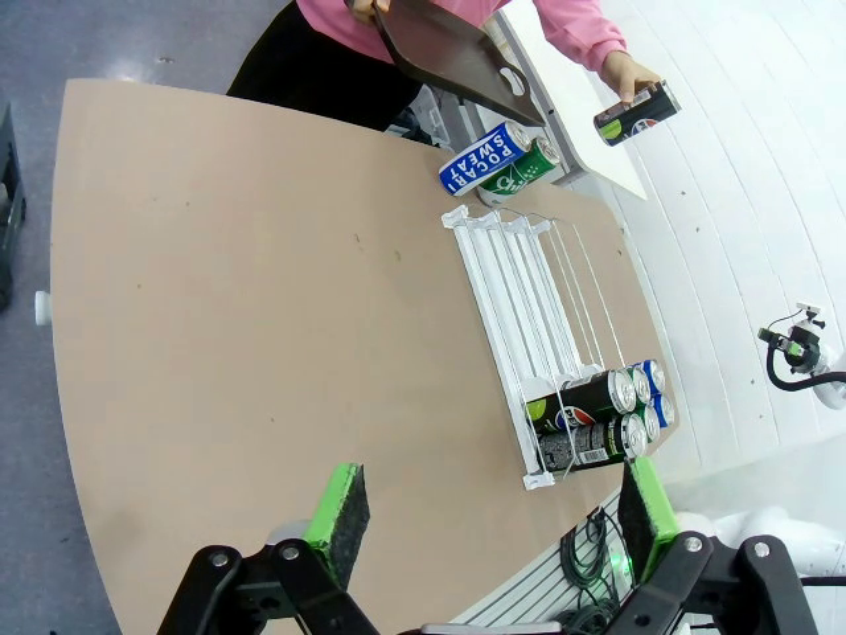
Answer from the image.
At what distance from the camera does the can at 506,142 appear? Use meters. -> I'd estimate 0.588 meters.
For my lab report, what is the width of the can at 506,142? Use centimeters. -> Approximately 4.7 centimeters.
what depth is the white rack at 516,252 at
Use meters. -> 0.729 meters from the camera.
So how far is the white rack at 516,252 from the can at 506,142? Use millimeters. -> Around 192 millimeters, point to point.
